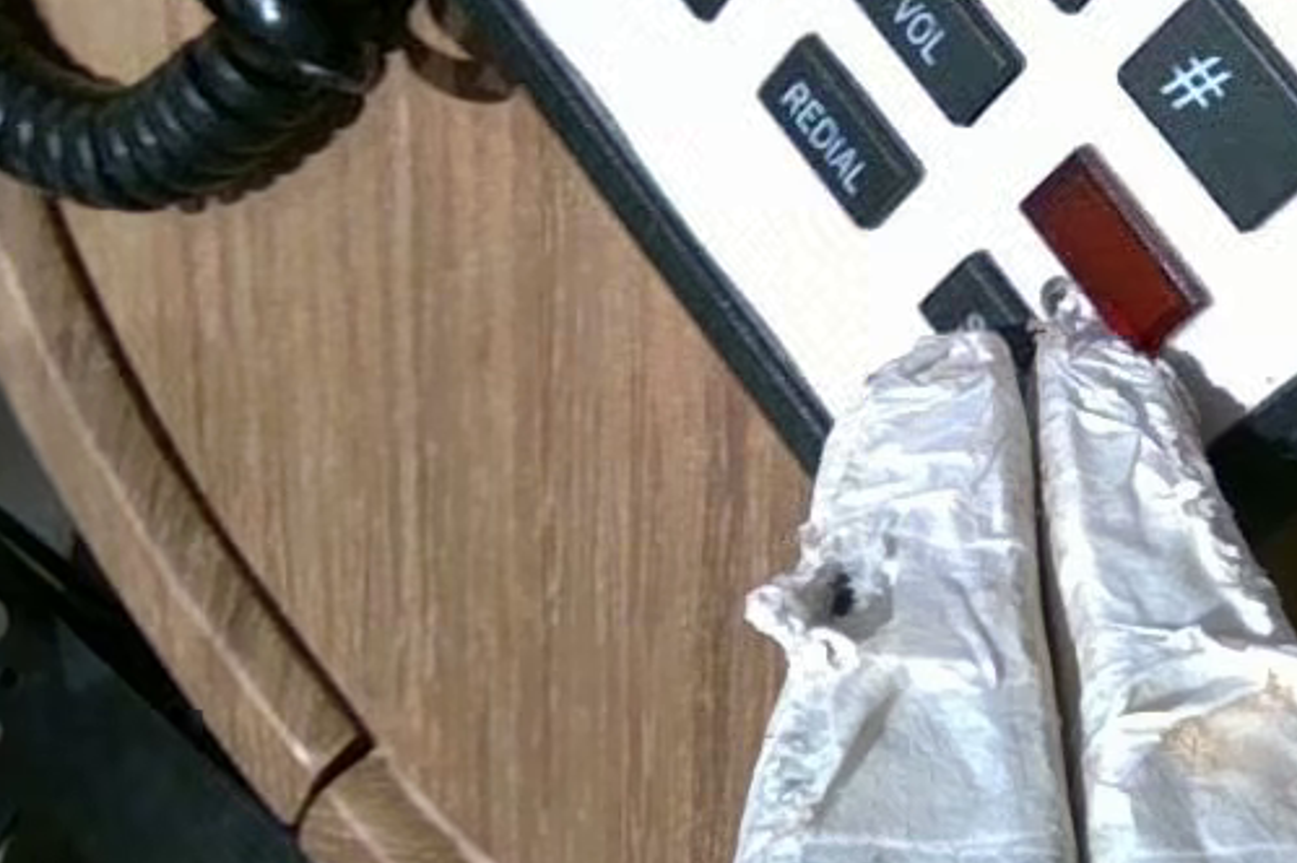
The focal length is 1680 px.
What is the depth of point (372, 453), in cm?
21.1
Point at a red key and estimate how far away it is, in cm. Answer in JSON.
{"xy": [1111, 248], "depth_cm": 12.3}
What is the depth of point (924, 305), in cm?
13.4
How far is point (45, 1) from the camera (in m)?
0.22
